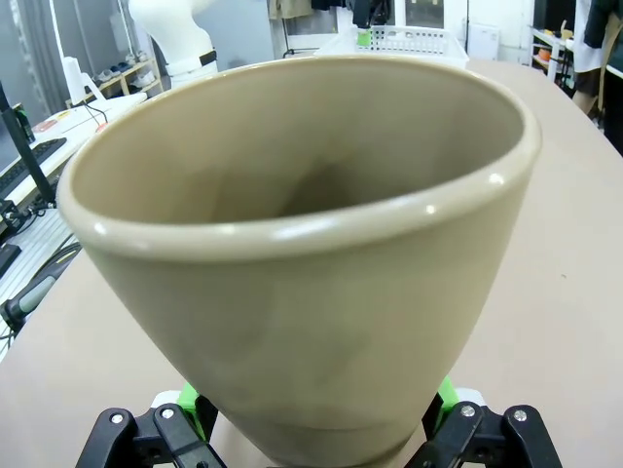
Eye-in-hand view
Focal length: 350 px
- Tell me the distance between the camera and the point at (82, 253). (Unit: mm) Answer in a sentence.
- It's 289 mm away.
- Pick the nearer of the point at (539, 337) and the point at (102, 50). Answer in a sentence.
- The point at (539, 337) is closest.
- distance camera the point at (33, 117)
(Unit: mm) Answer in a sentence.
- It's 1859 mm away.
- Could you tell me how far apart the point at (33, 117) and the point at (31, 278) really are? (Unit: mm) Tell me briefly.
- Best guess: 2265 mm.
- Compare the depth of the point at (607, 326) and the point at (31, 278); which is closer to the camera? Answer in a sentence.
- Pretty sure it's the point at (607, 326).
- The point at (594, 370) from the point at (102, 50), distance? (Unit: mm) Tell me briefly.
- Somewhere around 3441 mm.
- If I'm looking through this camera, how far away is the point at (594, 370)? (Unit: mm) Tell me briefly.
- Close to 158 mm.
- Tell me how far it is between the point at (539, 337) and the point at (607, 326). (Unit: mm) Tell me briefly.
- Best guess: 61 mm.
